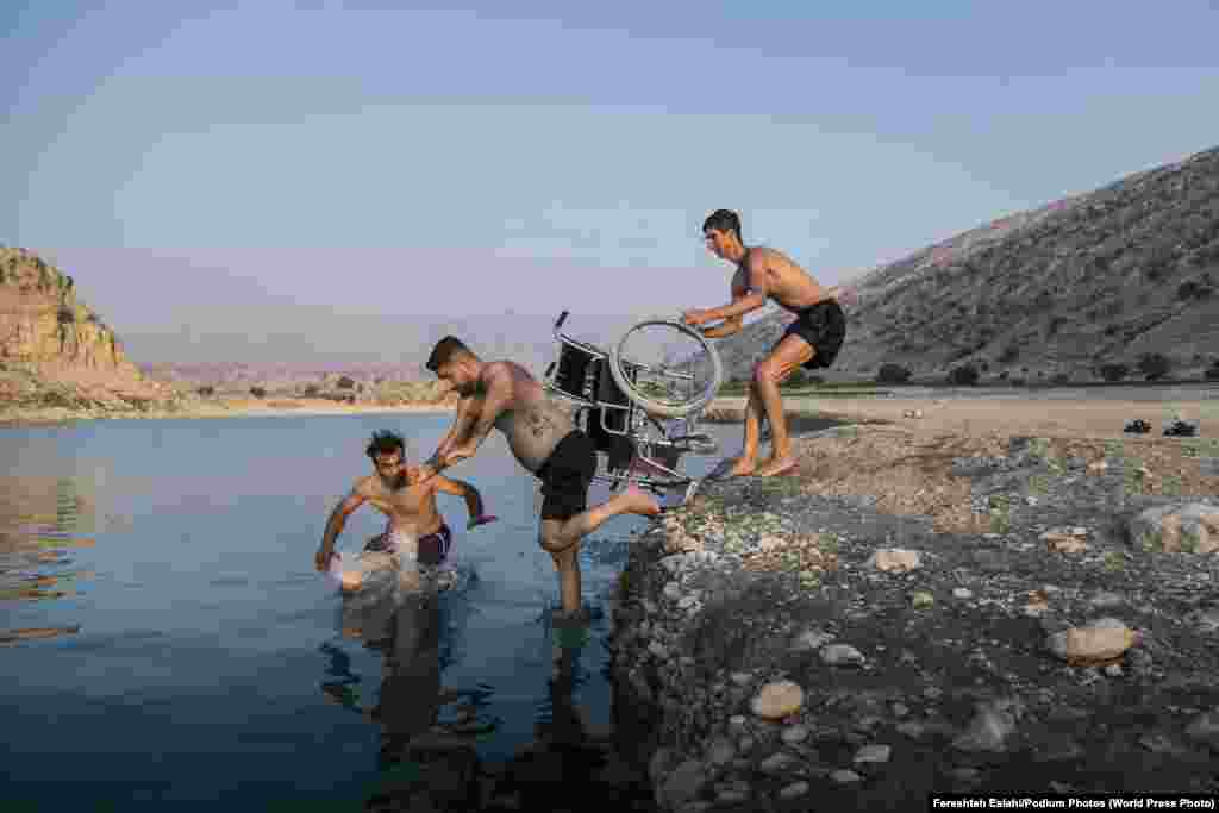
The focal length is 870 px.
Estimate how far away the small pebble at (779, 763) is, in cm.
357.6
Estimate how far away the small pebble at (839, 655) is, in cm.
434.0
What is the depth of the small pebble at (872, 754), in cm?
351.6
